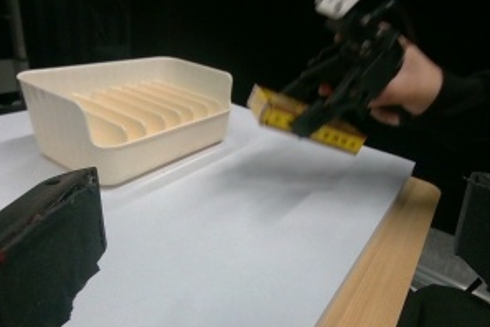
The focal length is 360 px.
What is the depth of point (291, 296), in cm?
27.4
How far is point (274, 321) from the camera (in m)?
0.25
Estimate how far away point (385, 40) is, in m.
0.34
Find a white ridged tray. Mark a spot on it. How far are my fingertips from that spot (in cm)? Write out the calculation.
Where the fingertips would meet: pixel (276, 194), depth ~ 11.4 cm
White ridged tray: pixel (127, 114), depth ~ 39.0 cm
Forward = object depth - fingertip depth = 39.0 - 11.4 = 27.6 cm
Right of the fingertips ~ -13.8 cm
Down from the fingertips ~ -6.8 cm
Straight-line distance = sqrt(forward**2 + right**2 + down**2) = sqrt(27.6**2 + (-13.8)**2 + (-6.8)**2) = 31.6 cm
